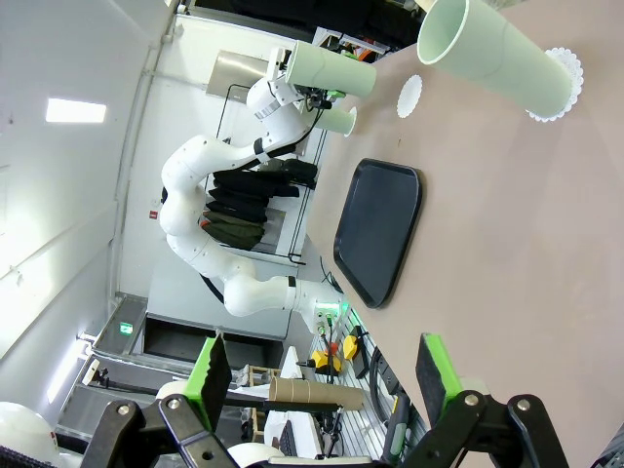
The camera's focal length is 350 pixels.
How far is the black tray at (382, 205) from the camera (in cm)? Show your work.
Physical size ≈ 26.6 cm
Opposite edges: (357, 292), (394, 163)
Apparent size = sqrt((394 - 357)^2 + (292 - 163)^2) = 134 px
Distance from the camera = focal length * physical size / apparent size = 350 * 26.6 / 134 = 69.5 cm
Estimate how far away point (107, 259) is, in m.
3.979
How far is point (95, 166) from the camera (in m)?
3.090
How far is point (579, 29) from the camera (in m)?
0.257
